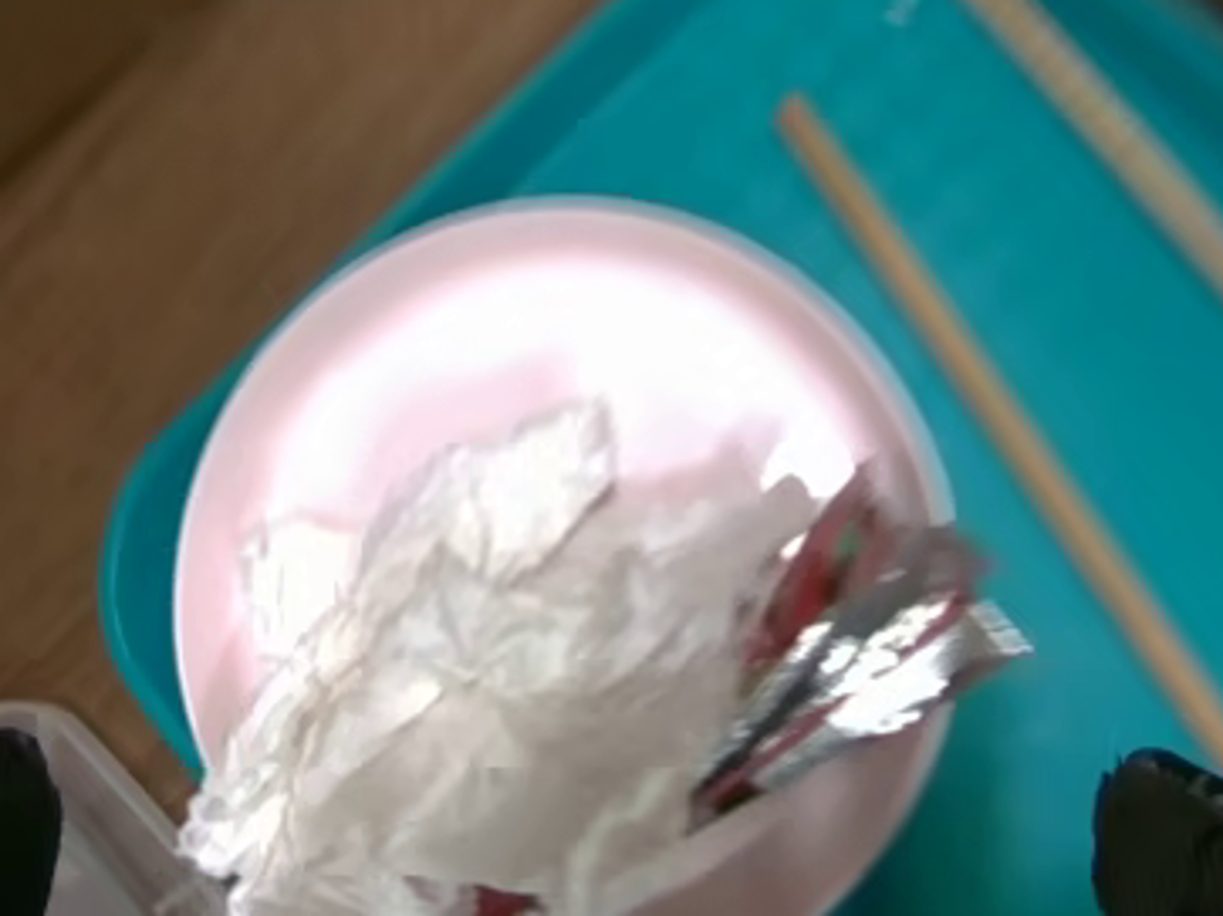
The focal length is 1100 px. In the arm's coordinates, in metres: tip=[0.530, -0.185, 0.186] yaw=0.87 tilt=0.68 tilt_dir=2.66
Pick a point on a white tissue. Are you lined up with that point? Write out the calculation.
White tissue: at (478, 738)
Spot straight below the gripper: (689, 701)
Offset right in the image: about -0.048 m
Offset up in the image: about -0.009 m
Image right, in the arm's axes = (cos(yaw), sin(yaw)) = (cos(0.87), sin(0.87)) = (0.645, 0.764)
Image up, in the arm's axes = (-sin(yaw), cos(yaw)) = (-0.764, 0.645)
Move = offset right * image right + offset up * image up = -0.048 * (0.645, 0.764) + (-0.009) * (-0.764, 0.645) = (-0.024, -0.042) m
Target = tip + move = (0.530, -0.185) + (-0.024, -0.042) = (0.506, -0.227) m
Distance to move = sqrt((-0.024)^2 + (-0.042)^2) = 0.048 m
Lined up (within 0.02 m)? 0.048 >= 0.02, so no
